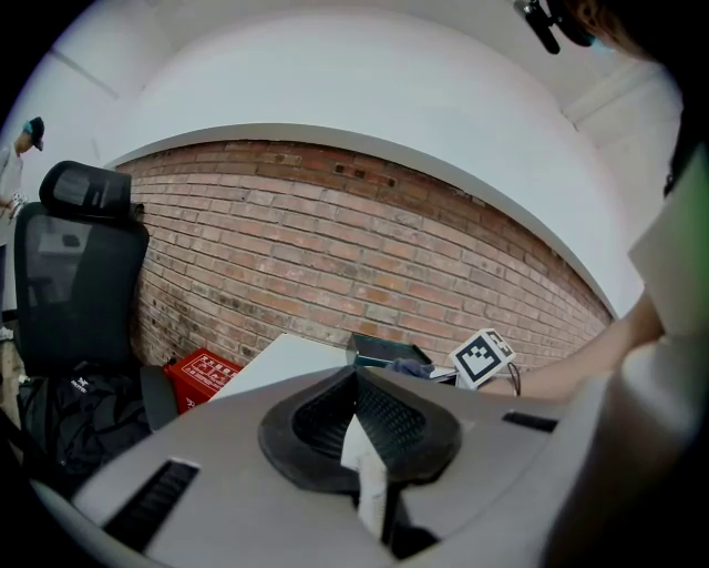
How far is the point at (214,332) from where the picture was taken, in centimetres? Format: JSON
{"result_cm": 57.7}
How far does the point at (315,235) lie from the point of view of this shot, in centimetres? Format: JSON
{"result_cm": 56.1}
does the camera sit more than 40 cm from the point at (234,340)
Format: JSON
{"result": true}
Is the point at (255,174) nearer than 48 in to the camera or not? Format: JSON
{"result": true}
